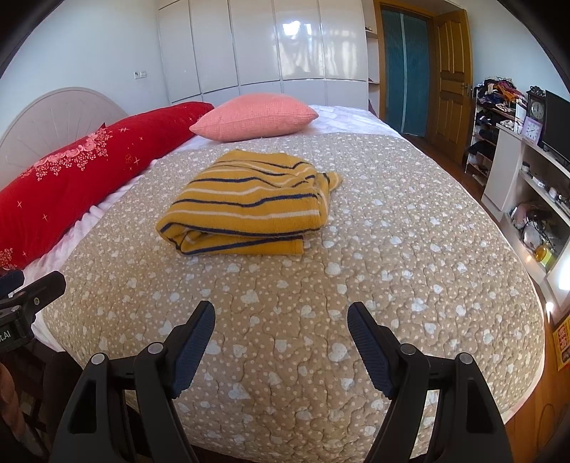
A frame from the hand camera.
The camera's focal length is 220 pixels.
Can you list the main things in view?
Bed, pillows, striped cloth, wardrobe, door, shelves, gripper
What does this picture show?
A bedroom with a bed under a speckled cover, a striped yellow cloth and pillows lying on it, and black gripper fingers in the foreground.
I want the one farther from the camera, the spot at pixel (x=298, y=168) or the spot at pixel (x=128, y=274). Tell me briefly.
I'd go with the spot at pixel (x=298, y=168).
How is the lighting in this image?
Bright and fairly even
